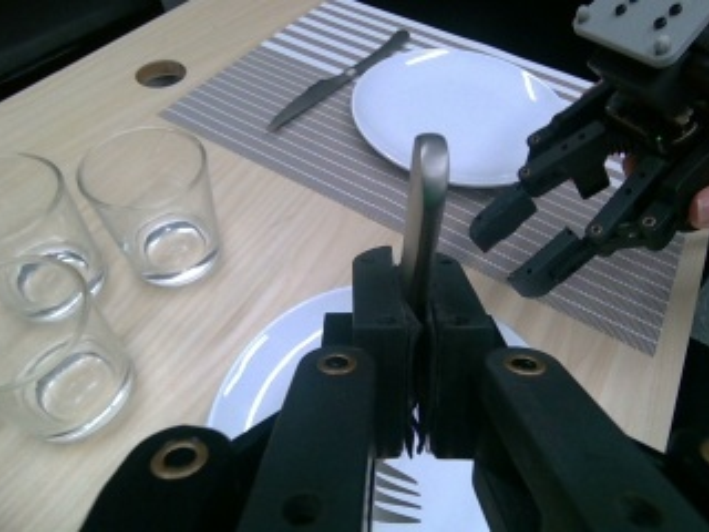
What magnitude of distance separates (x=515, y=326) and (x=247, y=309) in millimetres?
184

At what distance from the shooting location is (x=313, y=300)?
30.6cm

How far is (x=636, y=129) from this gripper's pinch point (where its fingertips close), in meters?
0.19

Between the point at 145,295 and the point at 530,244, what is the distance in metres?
0.29

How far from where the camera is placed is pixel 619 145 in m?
0.25

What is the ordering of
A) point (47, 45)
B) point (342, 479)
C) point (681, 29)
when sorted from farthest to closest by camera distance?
point (47, 45) → point (681, 29) → point (342, 479)

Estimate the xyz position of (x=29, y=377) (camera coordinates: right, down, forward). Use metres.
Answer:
(-0.141, 0.049, 0.209)

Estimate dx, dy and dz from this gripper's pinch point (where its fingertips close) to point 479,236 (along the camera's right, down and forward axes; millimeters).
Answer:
(59, -23, 158)

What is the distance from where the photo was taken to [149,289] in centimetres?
33.4

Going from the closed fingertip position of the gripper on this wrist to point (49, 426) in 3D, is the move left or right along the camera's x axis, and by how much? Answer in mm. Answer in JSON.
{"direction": "left", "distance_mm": 168}

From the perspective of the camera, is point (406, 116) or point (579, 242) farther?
point (406, 116)

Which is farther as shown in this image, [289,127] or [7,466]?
[289,127]

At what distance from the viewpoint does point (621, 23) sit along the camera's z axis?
0.650 feet

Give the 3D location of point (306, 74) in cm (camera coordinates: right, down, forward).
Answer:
(-4.9, -19.7, 49.3)

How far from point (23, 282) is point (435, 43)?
470 mm

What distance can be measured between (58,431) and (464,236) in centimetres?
29.2

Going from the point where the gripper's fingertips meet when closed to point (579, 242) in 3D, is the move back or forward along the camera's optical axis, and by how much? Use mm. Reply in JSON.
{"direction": "forward", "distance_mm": 125}

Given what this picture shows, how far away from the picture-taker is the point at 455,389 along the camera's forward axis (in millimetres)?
81

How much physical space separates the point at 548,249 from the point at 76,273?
0.777 ft

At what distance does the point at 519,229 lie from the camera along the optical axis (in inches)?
14.97

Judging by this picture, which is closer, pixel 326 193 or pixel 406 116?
pixel 326 193

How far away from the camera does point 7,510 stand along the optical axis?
0.822ft

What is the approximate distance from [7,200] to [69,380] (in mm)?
145

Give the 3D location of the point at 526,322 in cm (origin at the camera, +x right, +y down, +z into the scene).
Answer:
(11.9, 3.9, 33.0)

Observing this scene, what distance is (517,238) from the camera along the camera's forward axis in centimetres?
37.5

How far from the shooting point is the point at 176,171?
336 millimetres

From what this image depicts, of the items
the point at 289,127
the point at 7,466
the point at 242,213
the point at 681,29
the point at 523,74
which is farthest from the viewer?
the point at 523,74
